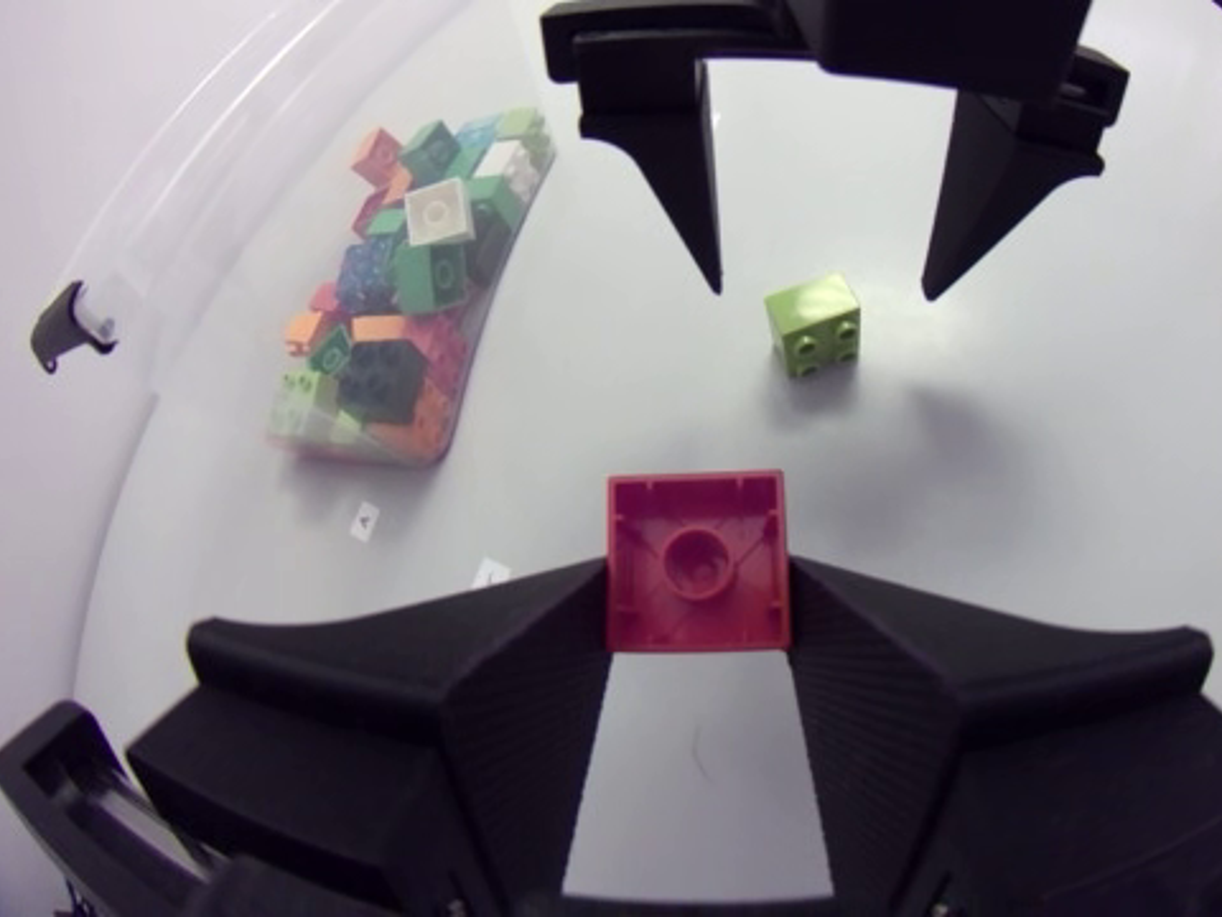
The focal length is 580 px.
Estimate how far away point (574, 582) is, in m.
0.09
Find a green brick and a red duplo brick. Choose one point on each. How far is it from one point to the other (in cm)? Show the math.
Green brick: at (818, 327), depth: about 20.4 cm
Red duplo brick: at (701, 559), depth: about 10.3 cm
Gap in the image plane: about 7.2 cm
Depth gap = 20.4 - 10.3 = 10.1 cm
Total distance = sqrt(gap in the image plane^2 + depth gap^2) = sqrt(7.2^2 + 10.1^2) = 12.4 cm
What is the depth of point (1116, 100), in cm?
11.3
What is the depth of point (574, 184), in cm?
31.9
